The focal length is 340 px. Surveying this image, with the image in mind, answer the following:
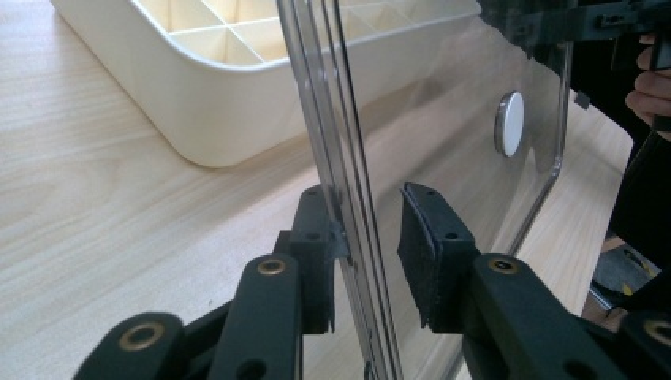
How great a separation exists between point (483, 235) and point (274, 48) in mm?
189

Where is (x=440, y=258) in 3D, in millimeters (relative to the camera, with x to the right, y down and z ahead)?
(23, 15, 74)

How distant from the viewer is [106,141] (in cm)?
18.7

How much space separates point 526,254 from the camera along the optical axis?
0.844ft

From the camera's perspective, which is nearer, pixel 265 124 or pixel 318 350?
pixel 318 350

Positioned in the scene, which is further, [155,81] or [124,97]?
[124,97]

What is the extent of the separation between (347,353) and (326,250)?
0.11 metres

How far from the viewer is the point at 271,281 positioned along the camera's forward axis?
0.07 meters

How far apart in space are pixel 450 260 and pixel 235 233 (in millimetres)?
135

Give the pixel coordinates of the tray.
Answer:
[214,119]

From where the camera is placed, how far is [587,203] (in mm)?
333

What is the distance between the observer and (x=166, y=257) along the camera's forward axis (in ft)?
0.54

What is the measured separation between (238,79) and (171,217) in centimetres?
8.1

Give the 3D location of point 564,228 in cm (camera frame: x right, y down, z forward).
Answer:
(19.6, 3.3, 29.3)

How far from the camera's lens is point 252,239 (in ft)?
0.61

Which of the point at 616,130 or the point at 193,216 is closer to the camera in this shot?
the point at 193,216

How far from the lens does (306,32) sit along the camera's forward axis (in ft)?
0.23

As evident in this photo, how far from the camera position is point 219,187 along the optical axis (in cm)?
19.6
